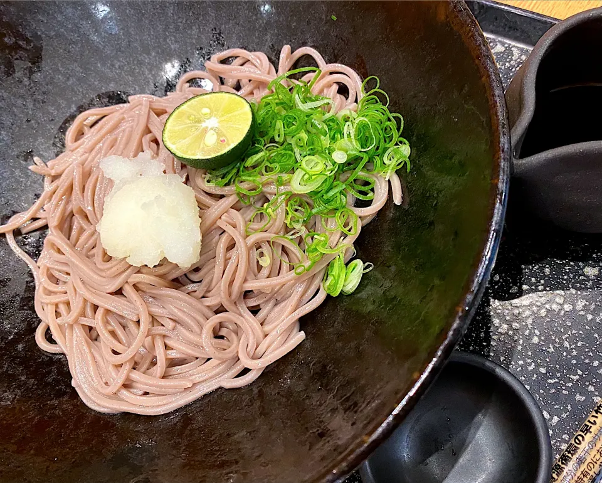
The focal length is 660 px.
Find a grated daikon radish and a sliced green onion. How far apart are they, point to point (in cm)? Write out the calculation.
Grated daikon radish: pixel (148, 214), depth ≈ 26.2 cm
Sliced green onion: pixel (314, 167), depth ≈ 26.5 cm
Offset across the image ≈ 6.9 cm
Depth offset = 26.5 - 26.2 = 0.3 cm
Distance = sqrt(offset across the image^2 + depth offset^2) = sqrt(6.9^2 + 0.3^2) = 6.9 cm
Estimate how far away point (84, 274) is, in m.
0.286
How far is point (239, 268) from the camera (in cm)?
27.1
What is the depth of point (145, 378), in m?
0.270
